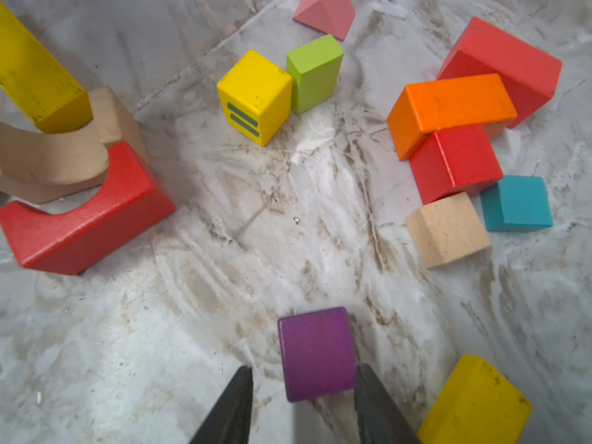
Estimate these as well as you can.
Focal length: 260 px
Horizontal direction for moving the purple brick at (316,346) to the teal cube at (515,200)? (left/right)
=> Right.
To be placed on the purple brick at (316,346), does the tan cube at (446,226) have to go down or up in the frame?
=> Down.
To widen the gap from the teal cube at (515,200), which vertical direction should the gripper move in the picture?
=> Down.
i want the purple brick at (316,346) where the yellow block at (477,419) is. how far left/right, up/down and forward/back in camera terms?
=> 2.8 inches to the right, then 1.4 inches down, then 0.5 inches forward.
Is the tan cube at (446,226) to the right of the purple brick at (316,346) or to the left of it, in the image?
=> Right.
Would the fingertips go beyond being level with the teal cube at (515,200) if the gripper moved 4 inches the way it points?
=> Yes.
